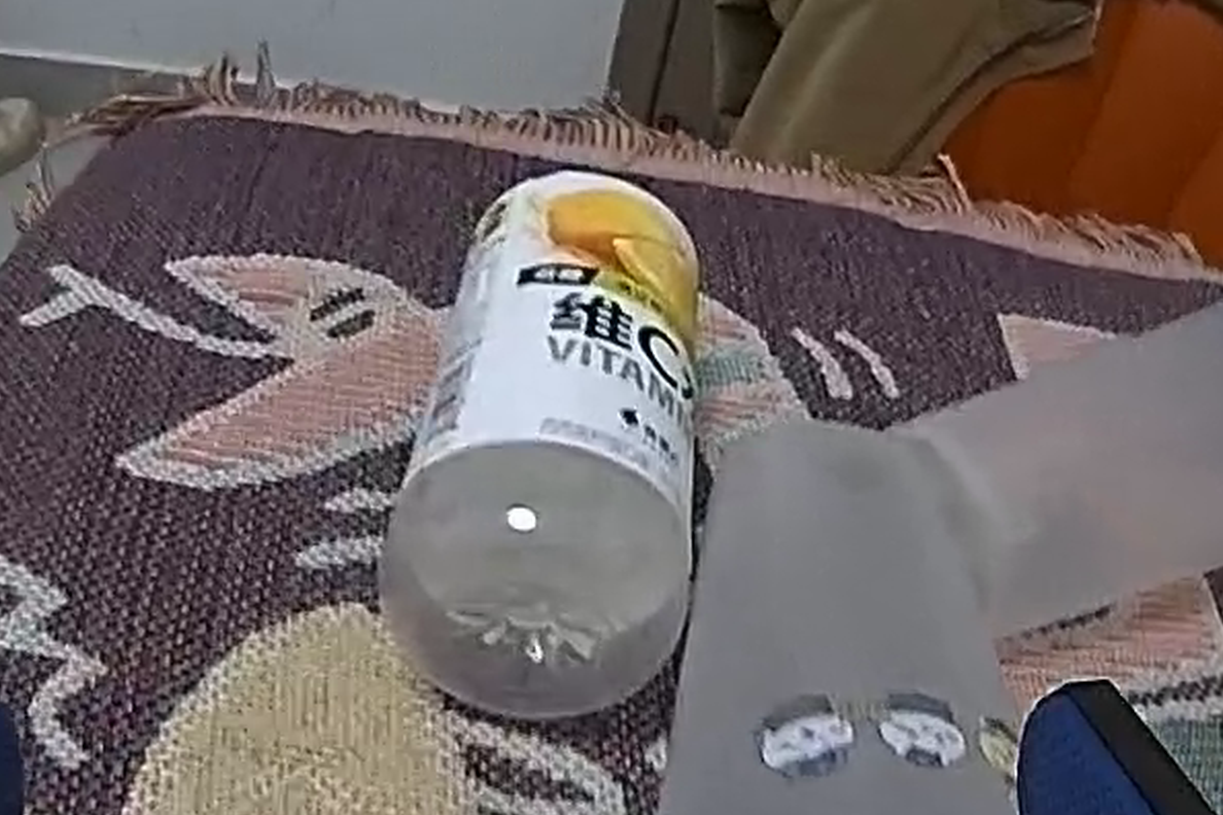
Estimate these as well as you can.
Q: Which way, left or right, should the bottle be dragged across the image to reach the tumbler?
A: right
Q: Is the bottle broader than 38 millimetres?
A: yes
